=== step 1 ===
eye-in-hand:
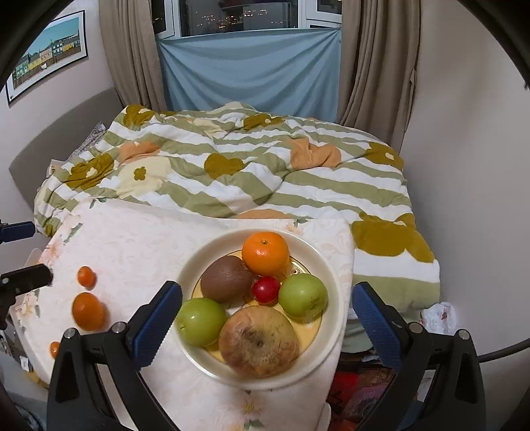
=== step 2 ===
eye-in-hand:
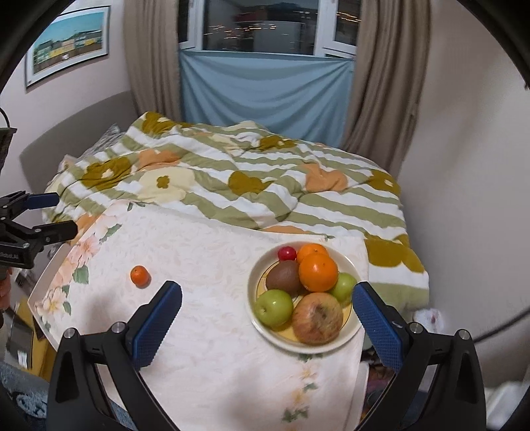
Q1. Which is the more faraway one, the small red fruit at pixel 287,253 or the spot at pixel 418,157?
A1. The spot at pixel 418,157

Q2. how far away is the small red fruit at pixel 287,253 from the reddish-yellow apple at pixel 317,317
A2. 12.8 cm

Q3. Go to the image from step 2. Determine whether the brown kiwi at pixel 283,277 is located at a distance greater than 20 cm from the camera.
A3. Yes

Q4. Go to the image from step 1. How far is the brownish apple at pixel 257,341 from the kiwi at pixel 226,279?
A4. 8.1 cm

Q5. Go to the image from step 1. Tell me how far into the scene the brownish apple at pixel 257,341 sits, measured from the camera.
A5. 15.1 cm

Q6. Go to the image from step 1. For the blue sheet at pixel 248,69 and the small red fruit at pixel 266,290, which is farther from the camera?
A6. The blue sheet

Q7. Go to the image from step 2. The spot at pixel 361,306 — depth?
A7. 9.3 cm

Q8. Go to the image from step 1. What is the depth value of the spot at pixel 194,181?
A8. 69.3 cm

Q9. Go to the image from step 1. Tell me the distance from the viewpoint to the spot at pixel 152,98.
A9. 115.5 cm

